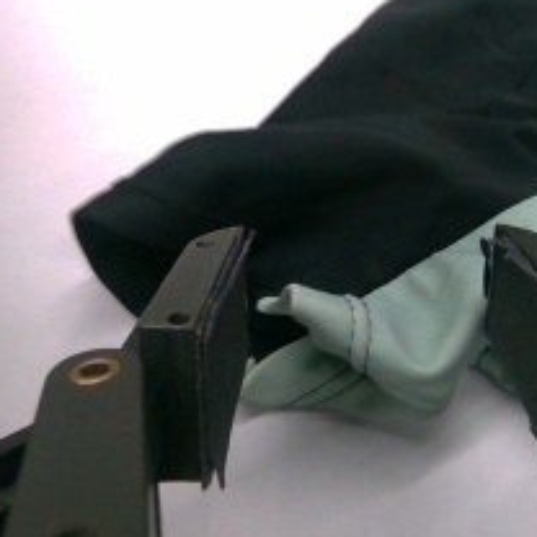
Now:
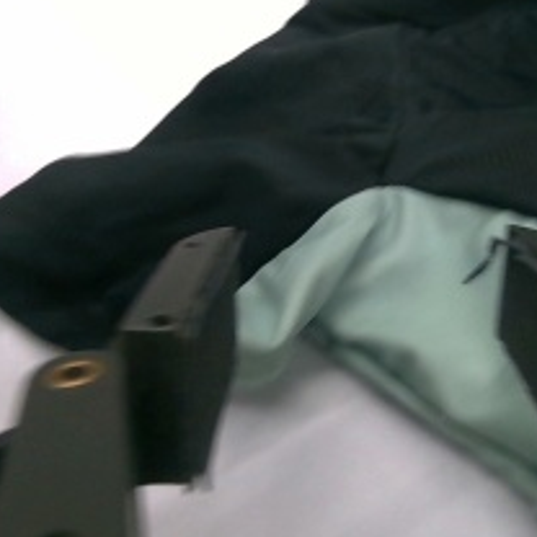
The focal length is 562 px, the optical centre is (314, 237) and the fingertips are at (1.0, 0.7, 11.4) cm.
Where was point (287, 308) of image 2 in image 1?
[456, 325]
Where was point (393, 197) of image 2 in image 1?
out of view
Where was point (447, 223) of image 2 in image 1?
out of view
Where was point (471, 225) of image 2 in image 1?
out of view
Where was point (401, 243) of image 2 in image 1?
out of view
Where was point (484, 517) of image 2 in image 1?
out of view
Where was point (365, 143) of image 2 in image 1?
[536, 129]
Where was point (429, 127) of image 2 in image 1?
out of view
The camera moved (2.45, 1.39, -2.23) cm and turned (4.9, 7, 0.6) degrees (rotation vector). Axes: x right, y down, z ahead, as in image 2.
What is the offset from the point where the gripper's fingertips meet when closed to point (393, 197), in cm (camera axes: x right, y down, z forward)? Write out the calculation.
Same point in image 1: out of view, so can't triangulate
Depth ≈ 16.2 cm
Right of the camera = (x - centre x) * depth / focal length = (393 - 314) * 16.2 / 562 = 2.3 cm
Down from the camera = (y - centre y) * depth / focal length = (197 - 237) * 16.2 / 562 = -1.2 cm
From the fingertips = (right, down, depth) - fingertips = (2.3, -1.2, 16.2) - (1.0, 0.7, 11.4) = (1.3, -1.9, 4.8) cm
Between the fingers? no
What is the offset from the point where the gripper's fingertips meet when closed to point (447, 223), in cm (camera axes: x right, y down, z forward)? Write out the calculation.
Same point in image 1: out of view, so can't triangulate
Depth ≈ 16.0 cm
Right of the camera = (x - centre x) * depth / focal length = (447 - 314) * 16.0 / 562 = 3.8 cm
Down from the camera = (y - centre y) * depth / focal length = (223 - 237) * 16.0 / 562 = -0.4 cm
From the fingertips = (right, down, depth) - fingertips = (3.8, -0.4, 16.0) - (1.0, 0.7, 11.4) = (2.8, -1.1, 4.6) cm
Between the fingers? no
